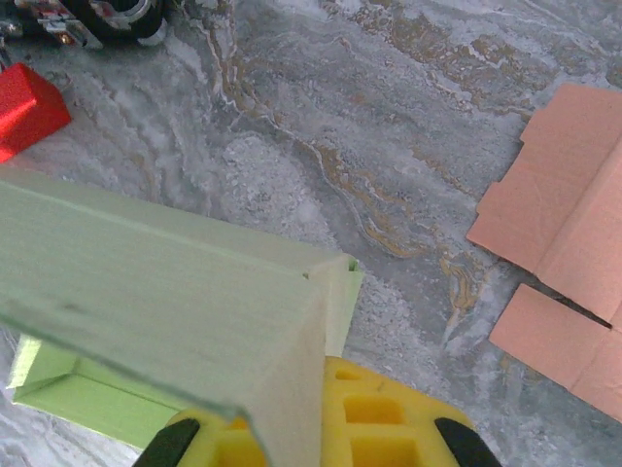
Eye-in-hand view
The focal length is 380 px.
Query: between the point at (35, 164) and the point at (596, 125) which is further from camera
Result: The point at (35, 164).
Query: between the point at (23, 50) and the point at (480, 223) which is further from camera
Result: The point at (23, 50).
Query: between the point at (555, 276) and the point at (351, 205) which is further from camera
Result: The point at (351, 205).
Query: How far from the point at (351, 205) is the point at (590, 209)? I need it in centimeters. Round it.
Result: 12 cm.
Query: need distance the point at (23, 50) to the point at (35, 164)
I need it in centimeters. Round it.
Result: 9 cm.
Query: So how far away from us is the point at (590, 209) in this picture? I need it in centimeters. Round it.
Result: 18 cm.
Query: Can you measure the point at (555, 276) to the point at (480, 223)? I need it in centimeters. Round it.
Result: 4 cm.
